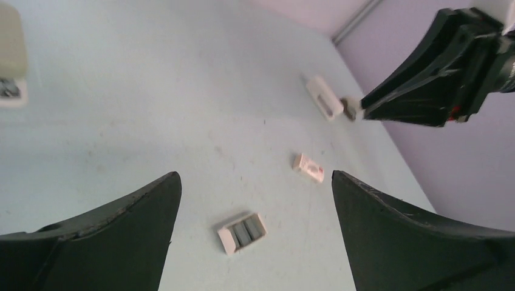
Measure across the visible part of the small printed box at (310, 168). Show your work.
Actual size ≈ 5.9 cm
Edge pixels: (295, 160), (324, 176)
Size in the image = √((324 - 295)² + (176 - 160)²) = 33 px
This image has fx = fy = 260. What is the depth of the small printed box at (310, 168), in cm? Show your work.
Distance = focal length · actual size / size in the image = 260 · 5.9 / 33 = 46.5 cm
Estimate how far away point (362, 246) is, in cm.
10.8
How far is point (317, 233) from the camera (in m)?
0.401
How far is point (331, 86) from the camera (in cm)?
70.8
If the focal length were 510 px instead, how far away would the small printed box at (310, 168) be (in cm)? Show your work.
Distance = focal length · actual size / size in the image = 510 · 5.9 / 33 = 91.2 cm
